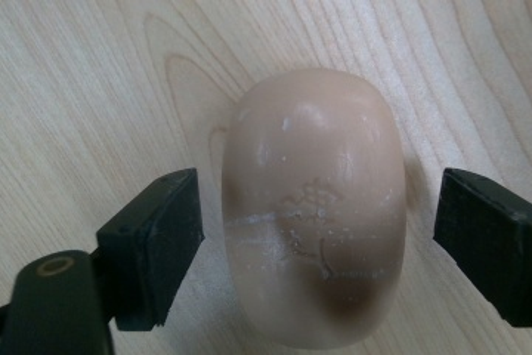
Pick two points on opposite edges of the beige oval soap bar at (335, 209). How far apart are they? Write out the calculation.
Real size ~ 4.9 cm
Edge pixels: (222, 209), (405, 209)
Size in pixels = 405 - 222 = 183 px
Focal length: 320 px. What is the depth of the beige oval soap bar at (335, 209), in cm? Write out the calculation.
Depth = focal length * real size / size in pixels = 320 * 4.9 / 183 = 8.6 cm
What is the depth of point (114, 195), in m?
0.12
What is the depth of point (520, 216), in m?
0.07
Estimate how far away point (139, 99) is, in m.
0.12
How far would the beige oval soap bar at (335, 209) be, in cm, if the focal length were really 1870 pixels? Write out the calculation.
Depth = focal length * real size / size in pixels = 1870 * 4.9 / 183 = 50.1 cm
